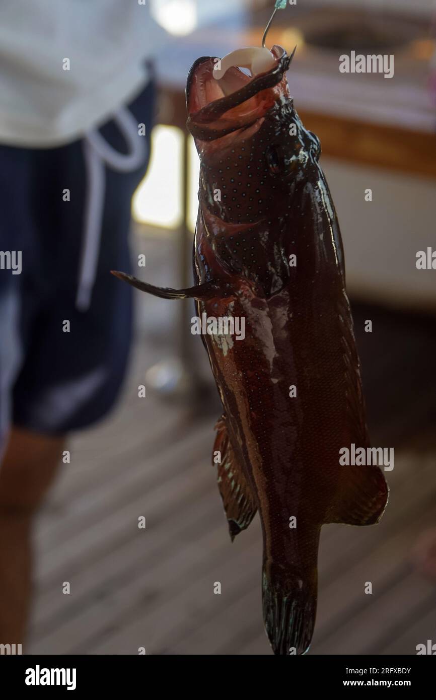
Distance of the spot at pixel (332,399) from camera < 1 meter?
yes
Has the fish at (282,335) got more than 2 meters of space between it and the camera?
no
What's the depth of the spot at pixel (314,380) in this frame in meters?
0.817 meters
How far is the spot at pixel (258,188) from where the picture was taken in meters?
0.825 meters
